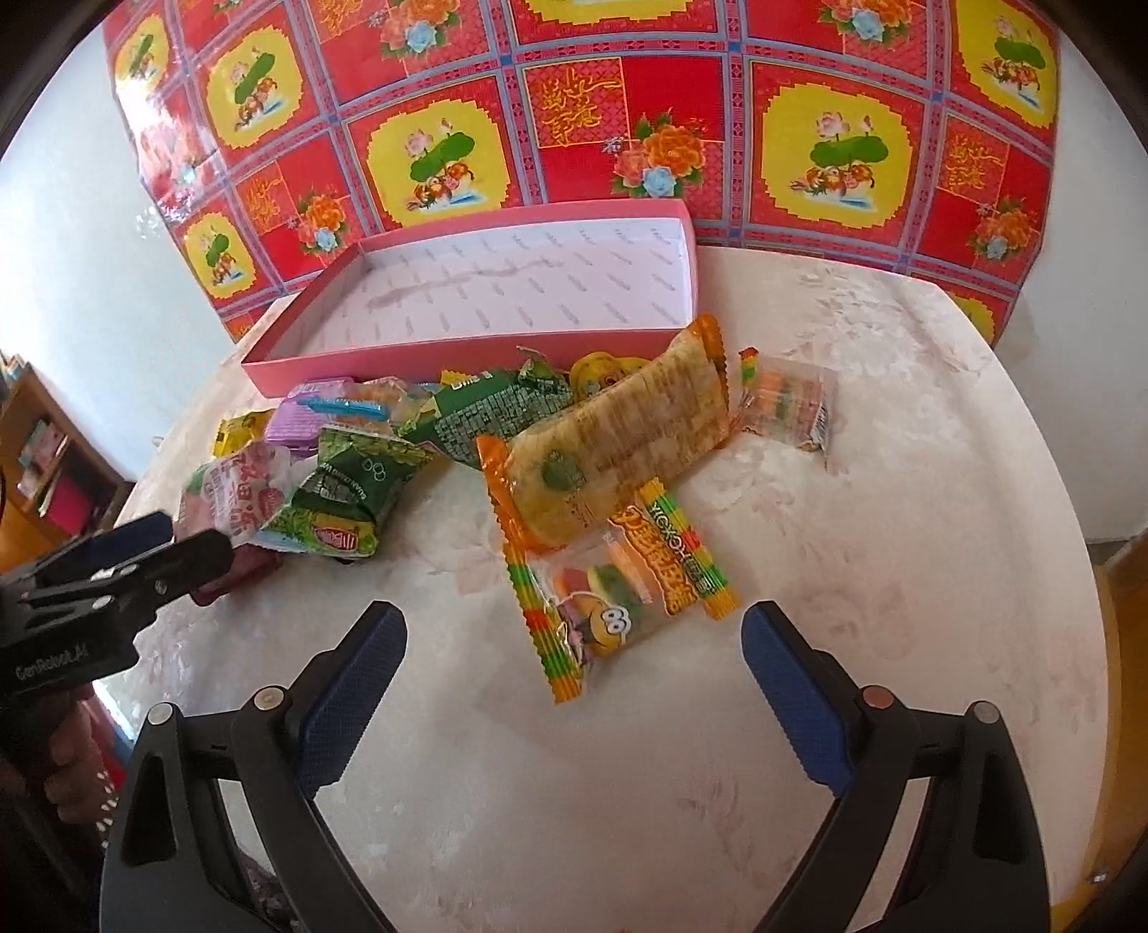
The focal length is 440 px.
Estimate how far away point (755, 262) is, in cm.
25.9
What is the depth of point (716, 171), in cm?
23.7
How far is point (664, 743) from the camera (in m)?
0.11
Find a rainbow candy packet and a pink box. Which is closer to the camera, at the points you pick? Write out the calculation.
Rainbow candy packet: pixel (600, 594), depth ≈ 11.8 cm
Pink box: pixel (575, 280), depth ≈ 25.8 cm
Depths: 11.8 < 25.8
Answer: rainbow candy packet
